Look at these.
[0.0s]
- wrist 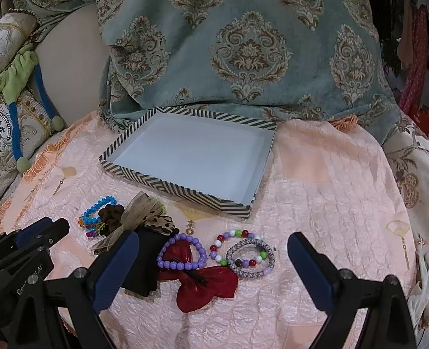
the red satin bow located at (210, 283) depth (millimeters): 191
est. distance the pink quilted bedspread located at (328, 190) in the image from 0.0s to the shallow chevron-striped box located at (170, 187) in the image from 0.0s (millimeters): 276
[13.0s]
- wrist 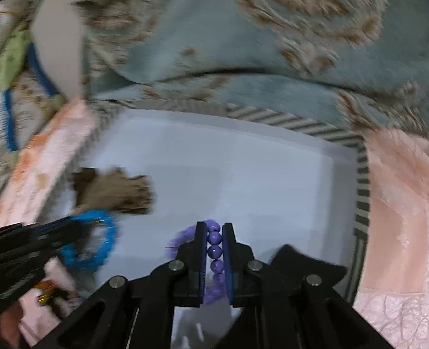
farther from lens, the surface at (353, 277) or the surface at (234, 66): surface at (234, 66)
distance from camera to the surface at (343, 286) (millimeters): 91
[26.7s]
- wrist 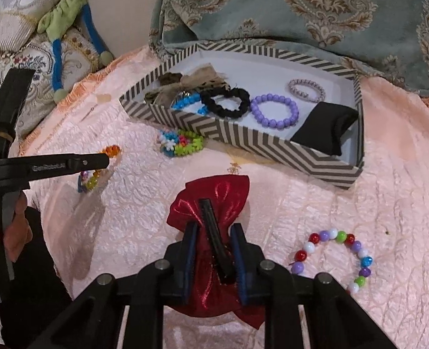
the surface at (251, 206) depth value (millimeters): 162
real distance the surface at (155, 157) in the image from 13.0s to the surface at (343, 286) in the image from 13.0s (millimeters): 224
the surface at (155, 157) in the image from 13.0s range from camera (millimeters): 218
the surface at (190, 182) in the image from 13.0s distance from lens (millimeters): 189
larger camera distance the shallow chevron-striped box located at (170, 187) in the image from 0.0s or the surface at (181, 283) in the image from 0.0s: shallow chevron-striped box located at (170, 187) in the image from 0.0s
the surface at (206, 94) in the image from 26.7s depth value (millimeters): 239
